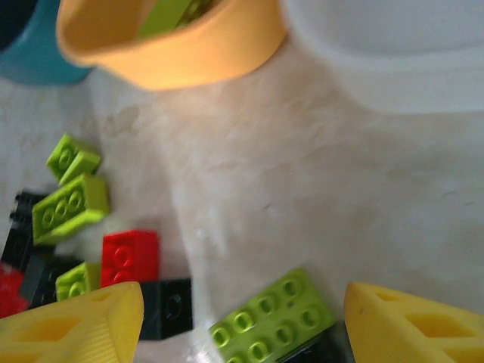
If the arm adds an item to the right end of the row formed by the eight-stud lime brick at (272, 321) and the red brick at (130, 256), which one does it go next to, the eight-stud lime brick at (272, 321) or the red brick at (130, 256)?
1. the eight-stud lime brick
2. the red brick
1
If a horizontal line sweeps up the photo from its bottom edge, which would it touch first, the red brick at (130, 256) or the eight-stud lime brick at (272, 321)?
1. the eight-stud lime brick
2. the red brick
1
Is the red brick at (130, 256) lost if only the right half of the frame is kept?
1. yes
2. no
1
